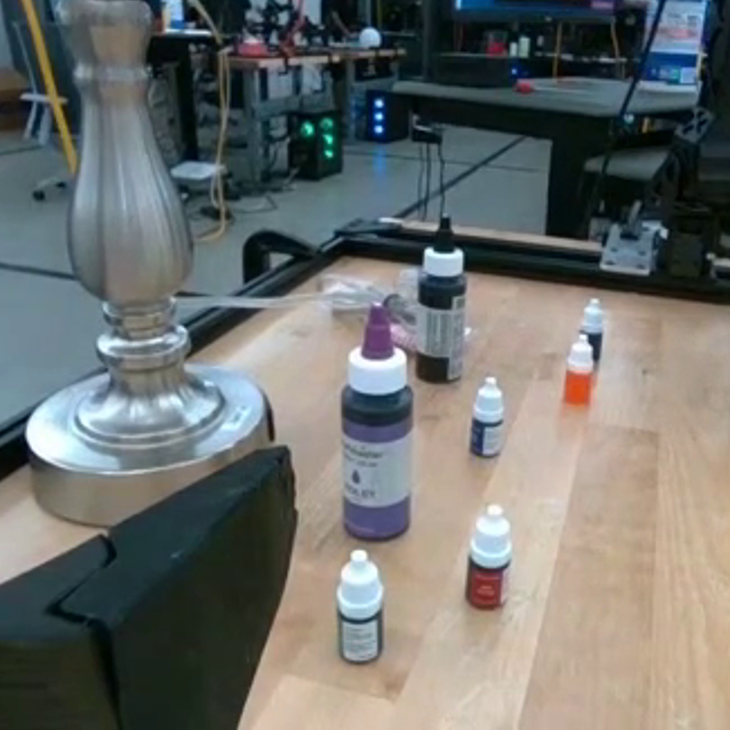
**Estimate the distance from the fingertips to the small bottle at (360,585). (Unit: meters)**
0.196 m

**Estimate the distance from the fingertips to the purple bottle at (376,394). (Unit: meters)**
0.227 m

